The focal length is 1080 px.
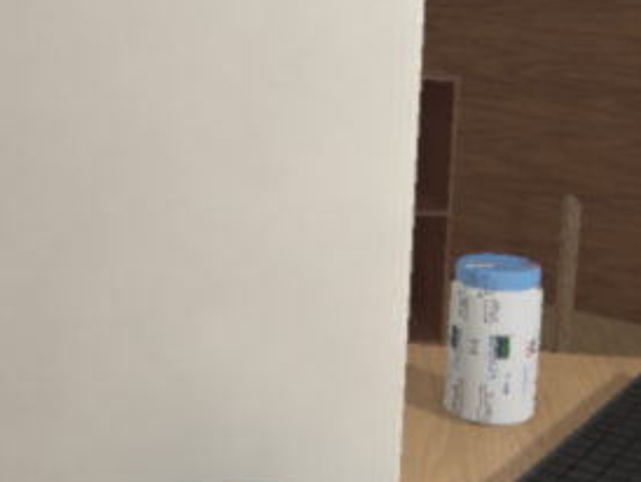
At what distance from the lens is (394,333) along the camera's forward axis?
0.544m

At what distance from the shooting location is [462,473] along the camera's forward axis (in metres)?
0.765

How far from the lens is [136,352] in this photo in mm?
538

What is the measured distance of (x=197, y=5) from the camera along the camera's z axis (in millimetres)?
504

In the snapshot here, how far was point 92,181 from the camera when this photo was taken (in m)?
0.519

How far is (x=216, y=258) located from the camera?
20.88 inches

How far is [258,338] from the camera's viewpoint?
540 millimetres
